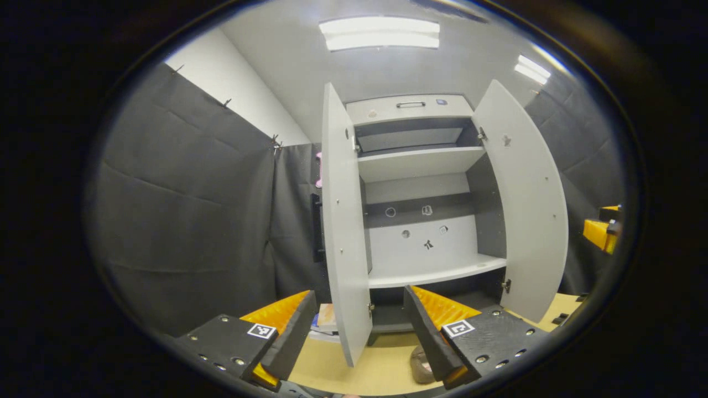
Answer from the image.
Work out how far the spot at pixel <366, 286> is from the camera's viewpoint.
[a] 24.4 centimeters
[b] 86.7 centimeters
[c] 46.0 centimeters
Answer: [c]
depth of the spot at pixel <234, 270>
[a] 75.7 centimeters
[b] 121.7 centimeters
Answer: [a]
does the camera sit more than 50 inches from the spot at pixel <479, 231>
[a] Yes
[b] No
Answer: [b]
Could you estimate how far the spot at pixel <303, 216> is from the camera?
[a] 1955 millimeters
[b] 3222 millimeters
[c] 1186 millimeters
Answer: [c]
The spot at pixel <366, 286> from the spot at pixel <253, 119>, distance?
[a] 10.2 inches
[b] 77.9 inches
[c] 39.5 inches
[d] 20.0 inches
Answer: [b]
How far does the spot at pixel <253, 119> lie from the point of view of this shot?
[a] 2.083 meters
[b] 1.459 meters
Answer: [b]
